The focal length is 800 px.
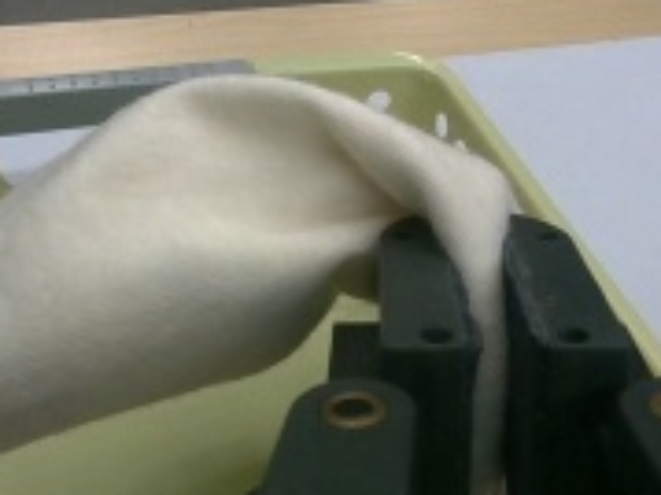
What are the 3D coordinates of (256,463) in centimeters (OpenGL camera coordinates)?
(-2.2, -6.7, -25.3)

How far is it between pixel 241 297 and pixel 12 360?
3.1 cm

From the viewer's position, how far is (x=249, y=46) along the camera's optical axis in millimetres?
457

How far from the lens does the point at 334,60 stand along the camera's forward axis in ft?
0.889

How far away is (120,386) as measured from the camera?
0.396ft

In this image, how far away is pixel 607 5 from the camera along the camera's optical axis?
0.549m

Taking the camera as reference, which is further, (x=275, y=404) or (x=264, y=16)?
(x=264, y=16)

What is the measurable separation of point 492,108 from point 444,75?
0.473 feet

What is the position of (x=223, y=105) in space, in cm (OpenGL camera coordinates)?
(-1.5, 2.1, -12.0)

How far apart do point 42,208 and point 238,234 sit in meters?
0.027

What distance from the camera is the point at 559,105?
417 millimetres

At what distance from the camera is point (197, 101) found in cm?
12.0

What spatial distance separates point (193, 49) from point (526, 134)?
189mm

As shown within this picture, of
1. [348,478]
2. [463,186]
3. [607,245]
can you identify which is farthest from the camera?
[607,245]

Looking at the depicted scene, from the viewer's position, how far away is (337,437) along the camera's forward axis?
0.068 meters

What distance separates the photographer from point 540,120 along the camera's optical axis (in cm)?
40.4

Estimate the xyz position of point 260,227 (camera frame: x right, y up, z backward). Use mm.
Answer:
(-10, 3, -120)

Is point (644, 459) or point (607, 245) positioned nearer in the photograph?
point (644, 459)

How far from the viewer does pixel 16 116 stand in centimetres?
24.1

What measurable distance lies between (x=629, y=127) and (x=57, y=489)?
1.046 ft

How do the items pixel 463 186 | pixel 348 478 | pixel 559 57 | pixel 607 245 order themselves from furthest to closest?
1. pixel 559 57
2. pixel 607 245
3. pixel 463 186
4. pixel 348 478

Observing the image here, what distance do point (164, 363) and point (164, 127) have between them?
0.035 meters
